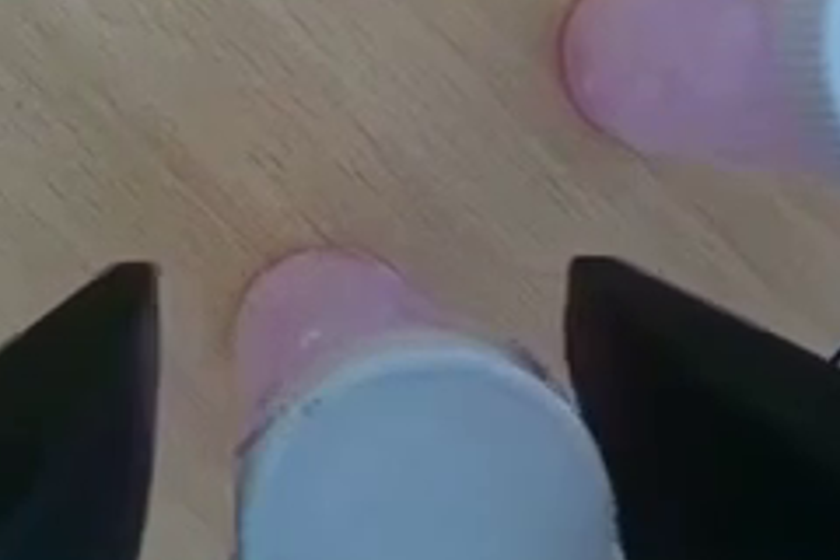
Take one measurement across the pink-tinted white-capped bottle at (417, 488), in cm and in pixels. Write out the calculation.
Actual size ≈ 2.4 cm
Endpoints: (237, 486), (611, 491)
Apparent size = √((611 - 237)² + (491 - 486)²) = 374 px
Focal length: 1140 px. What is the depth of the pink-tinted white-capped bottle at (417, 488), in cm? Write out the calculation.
Depth = focal length · actual size / apparent size = 1140 · 2.4 / 374 = 7.3 cm
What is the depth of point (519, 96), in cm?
13.8
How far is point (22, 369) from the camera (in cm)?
8.0
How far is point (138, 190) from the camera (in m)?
0.136
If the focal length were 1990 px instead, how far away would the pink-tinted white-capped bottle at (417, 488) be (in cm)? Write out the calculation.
Depth = focal length · actual size / apparent size = 1990 · 2.4 / 374 = 12.8 cm
